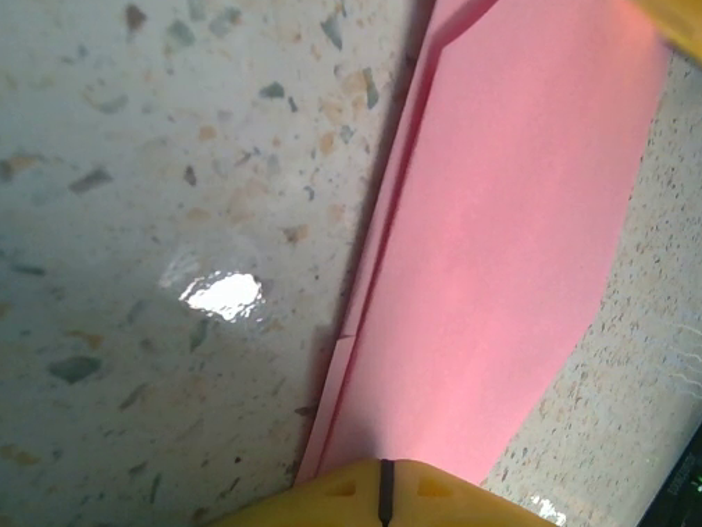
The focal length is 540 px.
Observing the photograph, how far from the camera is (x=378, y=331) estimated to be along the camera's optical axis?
0.268 ft

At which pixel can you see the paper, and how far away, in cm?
(517, 235), 10.4 cm

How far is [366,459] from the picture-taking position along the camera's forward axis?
8.9 cm

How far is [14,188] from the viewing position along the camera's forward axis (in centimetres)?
4.4

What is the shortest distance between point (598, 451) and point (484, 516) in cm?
16.1

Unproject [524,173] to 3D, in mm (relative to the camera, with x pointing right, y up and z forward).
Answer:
(32, 17, 99)

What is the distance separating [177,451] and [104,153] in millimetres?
34

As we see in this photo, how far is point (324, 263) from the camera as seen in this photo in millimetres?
70

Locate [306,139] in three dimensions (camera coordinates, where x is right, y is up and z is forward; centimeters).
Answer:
(-0.5, 1.4, 6.3)

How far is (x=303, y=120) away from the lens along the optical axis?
62 mm

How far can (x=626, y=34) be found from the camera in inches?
4.43

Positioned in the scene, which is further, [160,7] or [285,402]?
[285,402]

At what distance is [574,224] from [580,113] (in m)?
0.026

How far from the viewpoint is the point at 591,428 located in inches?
7.26

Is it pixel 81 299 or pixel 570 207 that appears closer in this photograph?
pixel 81 299

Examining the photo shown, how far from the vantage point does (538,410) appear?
142 mm

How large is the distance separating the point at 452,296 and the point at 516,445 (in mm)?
66

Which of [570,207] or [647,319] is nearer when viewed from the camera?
[570,207]
